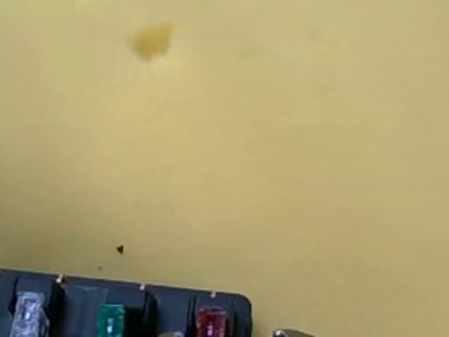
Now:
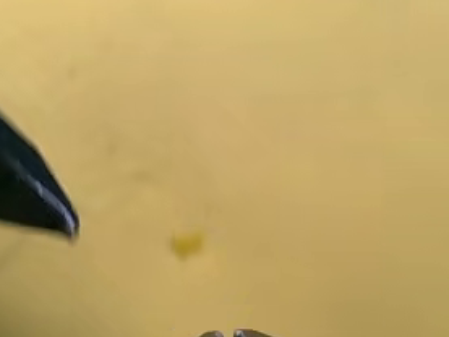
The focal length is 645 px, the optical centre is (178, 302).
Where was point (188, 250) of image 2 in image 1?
[153, 49]
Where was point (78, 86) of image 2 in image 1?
out of view
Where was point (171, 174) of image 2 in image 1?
out of view
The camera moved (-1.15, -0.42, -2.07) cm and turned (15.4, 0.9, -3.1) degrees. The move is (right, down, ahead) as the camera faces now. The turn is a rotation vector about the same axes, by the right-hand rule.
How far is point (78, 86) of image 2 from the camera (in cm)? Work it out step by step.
Same point in image 1: out of view, so can't triangulate
Estimated depth ≈ 26.1 cm
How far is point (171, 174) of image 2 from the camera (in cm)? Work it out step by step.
Same point in image 1: out of view, so can't triangulate
Estimated depth ≈ 22.9 cm
